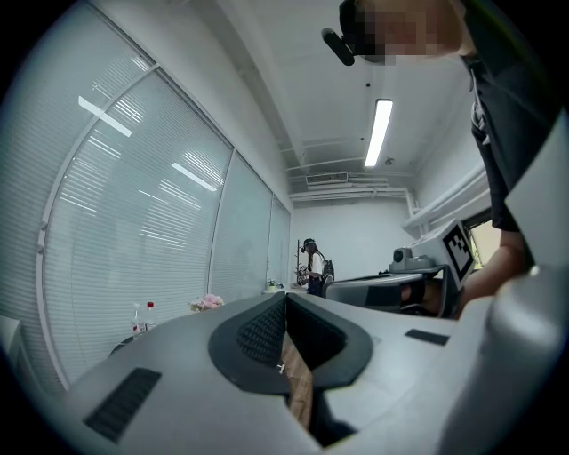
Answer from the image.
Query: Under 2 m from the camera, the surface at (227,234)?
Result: yes
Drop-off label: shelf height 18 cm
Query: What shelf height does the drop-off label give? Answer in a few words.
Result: 18 cm
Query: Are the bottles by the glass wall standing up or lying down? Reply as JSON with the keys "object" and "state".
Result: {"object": "bottles", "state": "upright"}
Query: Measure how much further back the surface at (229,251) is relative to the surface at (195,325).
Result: The additional distance from the camera to the surface at (229,251), beyond the surface at (195,325), is 1.24 m.
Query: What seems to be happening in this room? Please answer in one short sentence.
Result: Someone seems to be working with a hand-held gripper or robot equipment in an office, though the exact task isn't clear.
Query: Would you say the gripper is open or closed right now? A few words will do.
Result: Closed or nearly closed
